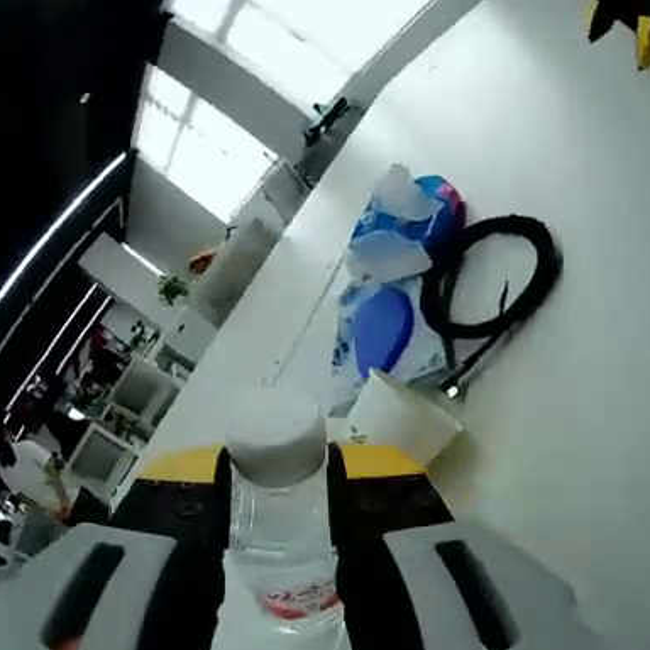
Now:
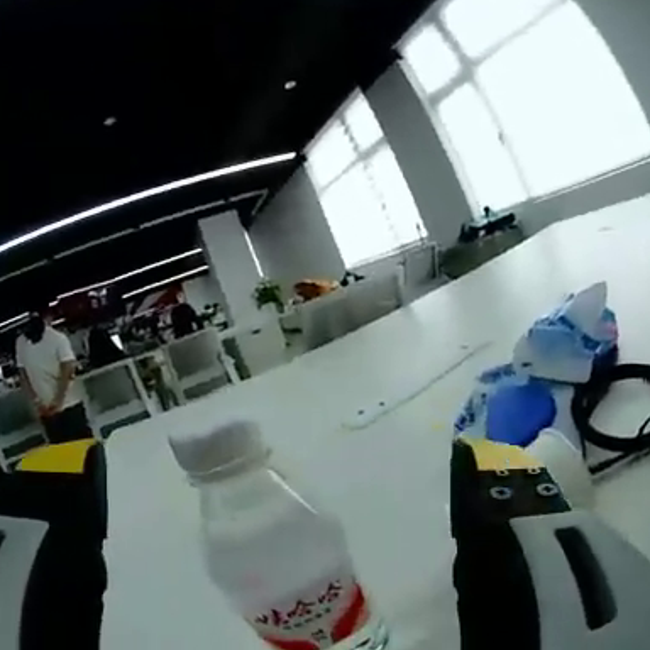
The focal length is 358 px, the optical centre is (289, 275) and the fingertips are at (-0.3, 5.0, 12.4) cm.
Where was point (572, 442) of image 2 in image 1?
[436, 344]
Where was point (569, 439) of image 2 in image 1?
[432, 341]
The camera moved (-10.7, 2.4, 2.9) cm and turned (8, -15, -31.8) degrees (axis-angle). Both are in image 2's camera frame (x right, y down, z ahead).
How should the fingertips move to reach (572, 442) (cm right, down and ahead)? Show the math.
Match in image 1: (436, 344)
Lens distortion: too large to triangulate
Estimated depth: about 20.0 cm
Right of the camera: about 23.3 cm
Down from the camera: about 13.7 cm
From the fingertips = (right, down, depth) - fingertips = (23.3, 13.7, 20.0) - (-0.3, 5.0, 12.4) = (23.6, 8.7, 7.6) cm
Would the fingertips close on that exact spot? no
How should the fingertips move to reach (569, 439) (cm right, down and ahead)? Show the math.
Match in image 1: (432, 341)
Lens distortion: too large to triangulate
Estimated depth: about 20.7 cm
Right of the camera: about 23.5 cm
Down from the camera: about 13.7 cm
From the fingertips = (right, down, depth) - fingertips = (23.5, 13.7, 20.7) - (-0.3, 5.0, 12.4) = (23.8, 8.7, 8.3) cm
Would the fingertips close on that exact spot? no
